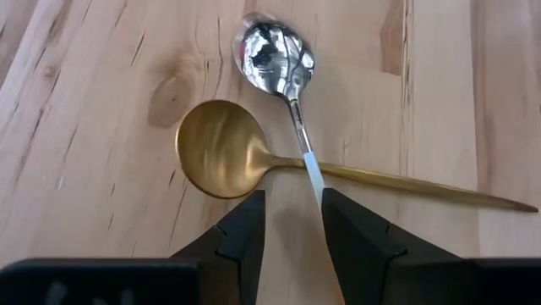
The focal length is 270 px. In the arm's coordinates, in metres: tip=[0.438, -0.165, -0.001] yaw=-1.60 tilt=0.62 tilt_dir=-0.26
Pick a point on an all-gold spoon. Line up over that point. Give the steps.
All-gold spoon: at (221, 159)
Going straight down, the gripper lands at: (297, 202)
Offset right in the image ≈ -0.029 m
Offset up in the image ≈ 0.013 m
Image right, in the arm's axes = (cos(yaw), sin(yaw)) = (cos(-1.60), sin(-1.60)) = (-0.029, -1.000)
Image up, in the arm's axes = (-sin(yaw), cos(yaw)) = (1.000, -0.029)
Move = offset right × image right + offset up × image up = -0.029 × (-0.029, -1.000) + 0.013 × (1.000, -0.029) = (0.014, 0.029) m
New position = tip + move = (0.438, -0.165) + (0.014, 0.029) = (0.452, -0.136) m
Length of the move = √(0.014² + 0.029²) = 0.032 m
Lined up already (within 0.02 m)? 0.032 ≥ 0.02, so no
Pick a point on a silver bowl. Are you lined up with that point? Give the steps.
Silver bowl: at (275, 47)
Going straight down, the gripper lands at: (297, 202)
Offset right in the image ≈ -0.012 m
Offset up in the image ≈ 0.057 m
Image right, in the arm's axes = (cos(yaw), sin(yaw)) = (cos(-1.60), sin(-1.60)) = (-0.029, -1.000)
Image up, in the arm's axes = (-sin(yaw), cos(yaw)) = (1.000, -0.029)
Move = offset right × image right + offset up × image up = -0.012 × (-0.029, -1.000) + 0.057 × (1.000, -0.029) = (0.057, 0.010) m
New position = tip + move = (0.438, -0.165) + (0.057, 0.010) = (0.495, -0.155) m
Length of the move = √(0.057² + 0.010²) = 0.058 m
Lined up (within 0.02 m)? 0.058 ≥ 0.02, so no
